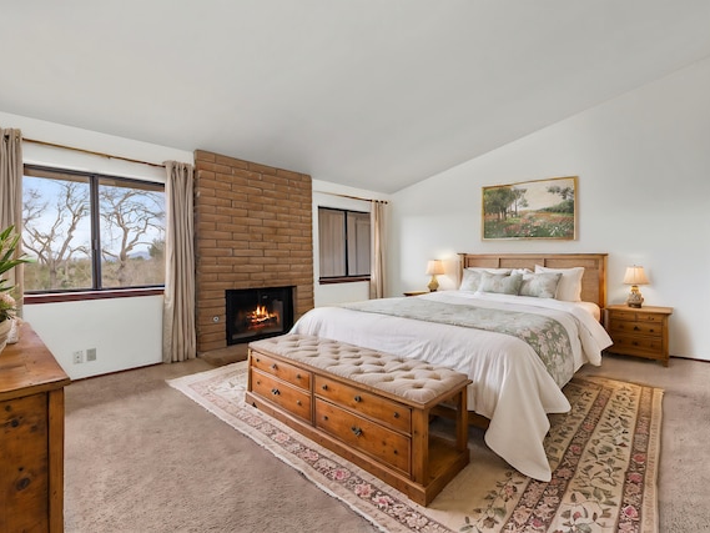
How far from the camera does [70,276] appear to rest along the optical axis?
350 centimetres

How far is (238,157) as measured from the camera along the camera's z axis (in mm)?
4485

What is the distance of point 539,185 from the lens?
486 centimetres

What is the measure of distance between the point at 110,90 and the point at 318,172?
8.86 feet

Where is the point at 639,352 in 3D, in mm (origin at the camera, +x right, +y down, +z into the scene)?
(2966, 898, 3953)

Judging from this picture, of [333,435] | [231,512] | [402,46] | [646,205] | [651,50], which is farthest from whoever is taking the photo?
[646,205]

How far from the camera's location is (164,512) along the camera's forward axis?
1.72 meters

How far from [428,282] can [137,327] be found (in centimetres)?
407

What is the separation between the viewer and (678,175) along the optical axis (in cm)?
400

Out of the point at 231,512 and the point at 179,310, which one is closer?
the point at 231,512

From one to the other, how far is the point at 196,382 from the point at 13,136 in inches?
98.0

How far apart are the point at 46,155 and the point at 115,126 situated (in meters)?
0.60

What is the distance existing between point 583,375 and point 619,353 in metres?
0.96

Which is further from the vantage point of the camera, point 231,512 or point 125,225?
point 125,225

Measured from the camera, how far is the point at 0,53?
248cm

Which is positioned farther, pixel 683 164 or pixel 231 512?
pixel 683 164

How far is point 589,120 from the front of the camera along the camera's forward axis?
4.50 m

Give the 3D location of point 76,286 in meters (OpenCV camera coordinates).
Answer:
(-2.61, 0.19, 3.54)

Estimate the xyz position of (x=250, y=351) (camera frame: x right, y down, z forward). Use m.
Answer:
(-0.81, 0.65, 2.92)

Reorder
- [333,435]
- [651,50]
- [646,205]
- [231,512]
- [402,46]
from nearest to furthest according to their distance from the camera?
[231,512] < [333,435] < [402,46] < [651,50] < [646,205]

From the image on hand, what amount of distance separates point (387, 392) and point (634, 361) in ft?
11.5

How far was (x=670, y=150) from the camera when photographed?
159 inches

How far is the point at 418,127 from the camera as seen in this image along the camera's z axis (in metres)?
4.34
